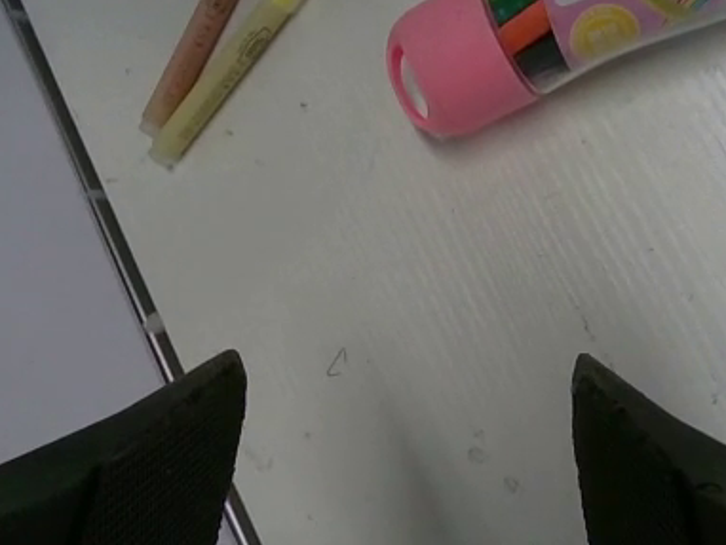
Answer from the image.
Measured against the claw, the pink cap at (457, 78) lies right.
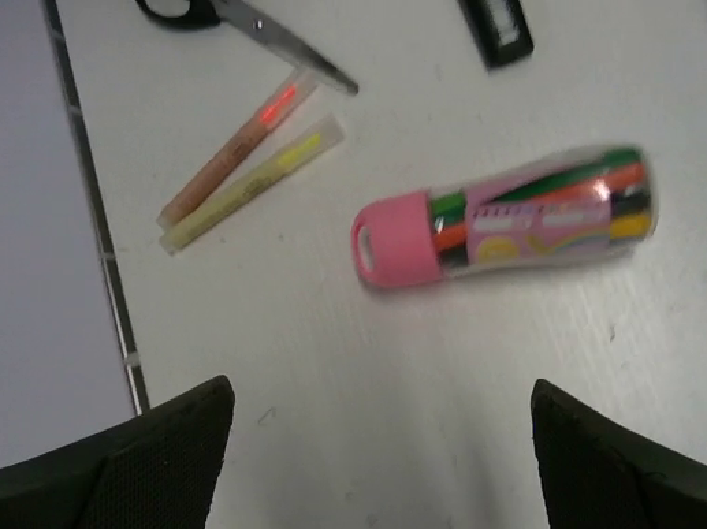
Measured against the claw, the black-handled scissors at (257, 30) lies left.
